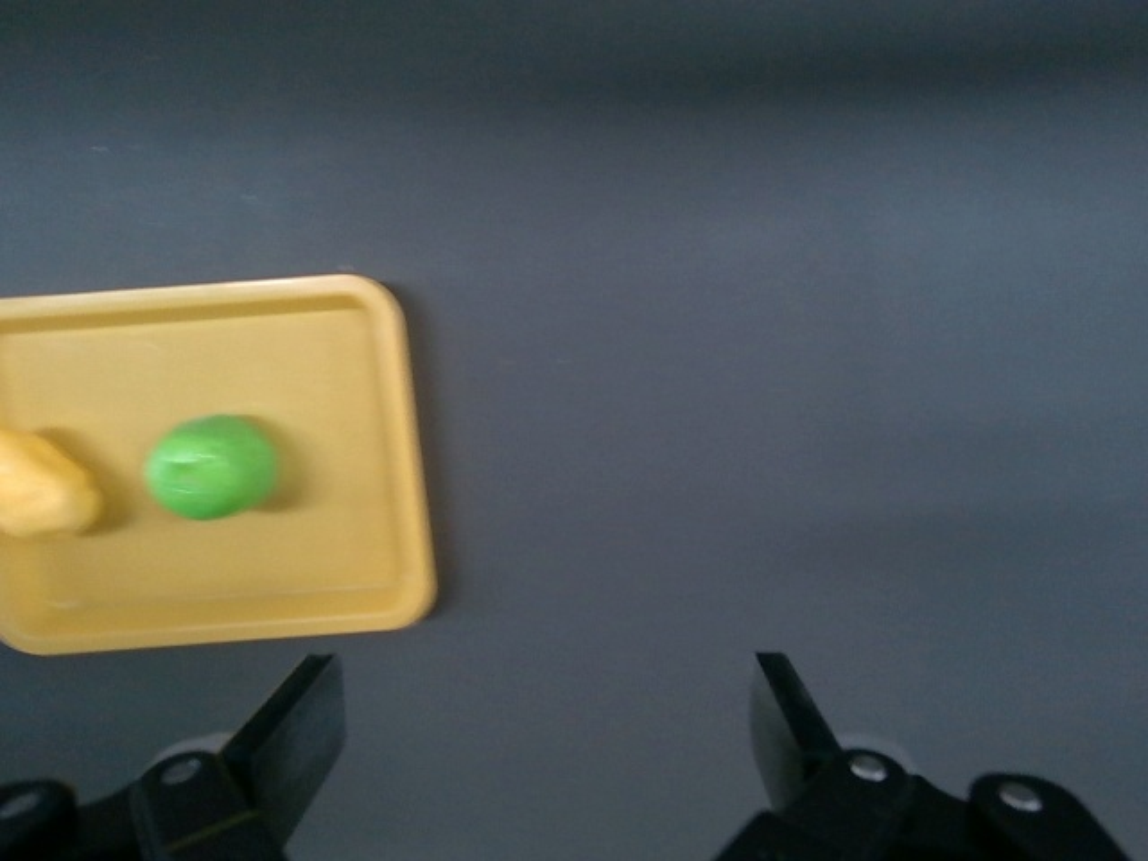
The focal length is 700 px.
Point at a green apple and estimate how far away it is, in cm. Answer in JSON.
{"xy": [212, 467], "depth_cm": 45.7}
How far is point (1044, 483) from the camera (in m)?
0.547
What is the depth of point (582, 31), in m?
0.478
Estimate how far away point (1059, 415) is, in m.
0.537
